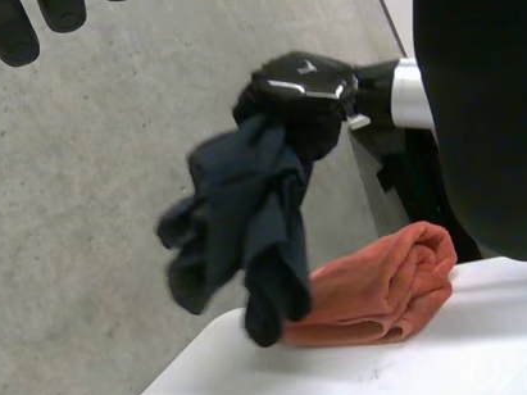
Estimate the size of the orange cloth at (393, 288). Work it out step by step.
Real size ≈ 25.3 cm
Edge pixels: (284, 342), (455, 258)
Size in pixels = √((455 − 284)² + (342 − 258)²) = 191 px
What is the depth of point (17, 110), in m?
0.758
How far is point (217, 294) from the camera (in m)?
0.980
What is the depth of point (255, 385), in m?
0.634
